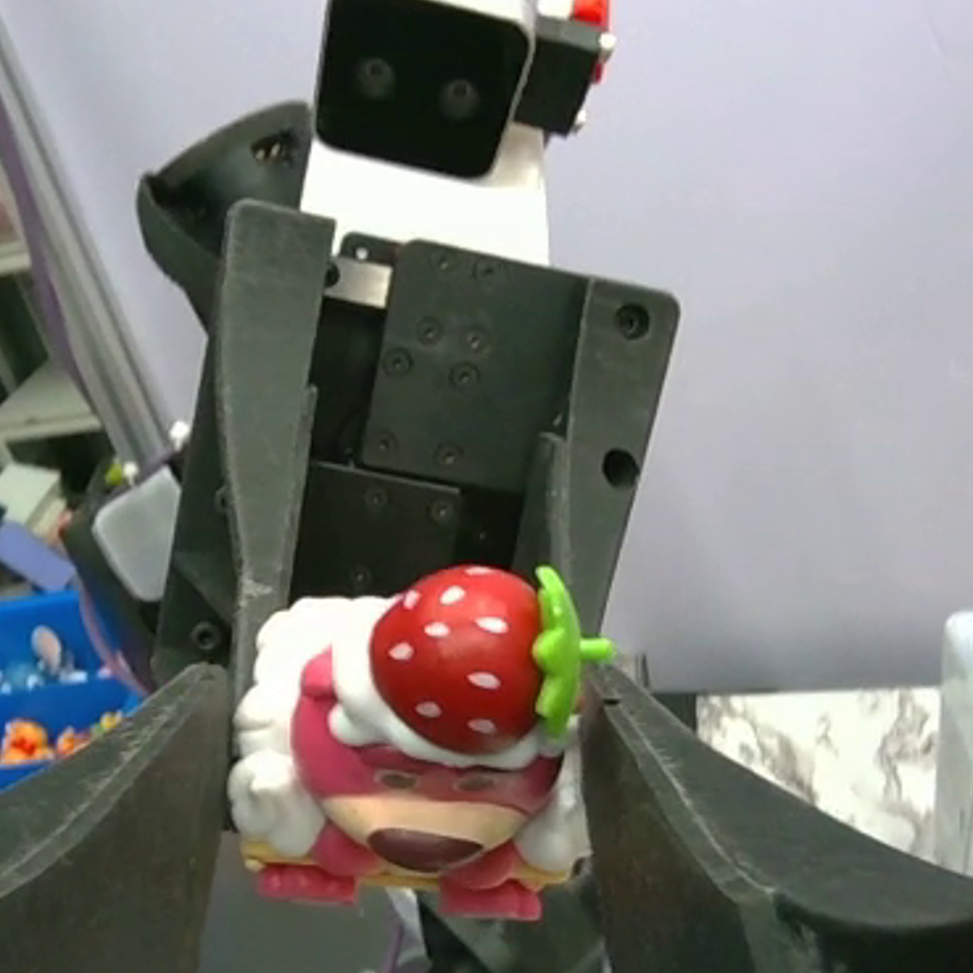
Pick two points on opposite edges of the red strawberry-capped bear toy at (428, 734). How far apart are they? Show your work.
Actual size: about 4.5 cm
Edges: (238, 717), (567, 747)
Size in the image = sqrt((567 - 238)^2 + (747 - 717)^2) = 330 px
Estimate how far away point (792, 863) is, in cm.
7.7
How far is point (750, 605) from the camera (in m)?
0.703
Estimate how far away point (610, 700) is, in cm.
12.6
